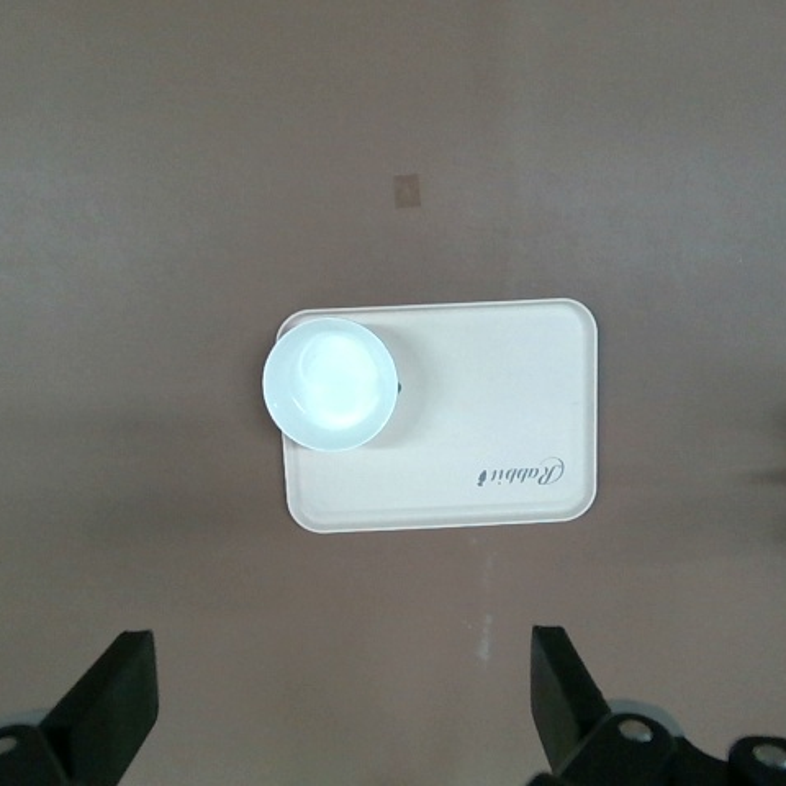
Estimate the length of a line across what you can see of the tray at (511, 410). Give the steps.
Real span: about 21.8 cm
Edges: (436, 306), (446, 526)
Apparent span = sqrt((446 - 436)^2 + (526 - 306)^2) = 220 px
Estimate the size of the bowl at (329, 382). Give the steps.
Real span: about 12.2 cm
Edges: (262, 385), (398, 385)
Apparent span = 398 - 262 = 136 px
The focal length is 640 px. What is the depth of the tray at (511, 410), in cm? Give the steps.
Distance from the camera = focal length * real span / apparent span = 640 * 21.8 / 220 = 63.4 cm
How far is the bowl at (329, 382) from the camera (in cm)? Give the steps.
Distance from the camera = focal length * real span / apparent span = 640 * 12.2 / 136 = 57.4 cm
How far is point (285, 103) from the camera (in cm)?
57.6
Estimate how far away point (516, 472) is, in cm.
62.8
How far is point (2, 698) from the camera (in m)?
0.659
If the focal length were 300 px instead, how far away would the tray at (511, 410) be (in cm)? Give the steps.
Distance from the camera = focal length * real span / apparent span = 300 * 21.8 / 220 = 29.7 cm
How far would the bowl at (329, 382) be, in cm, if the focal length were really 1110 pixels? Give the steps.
Distance from the camera = focal length * real span / apparent span = 1110 * 12.2 / 136 = 99.6 cm
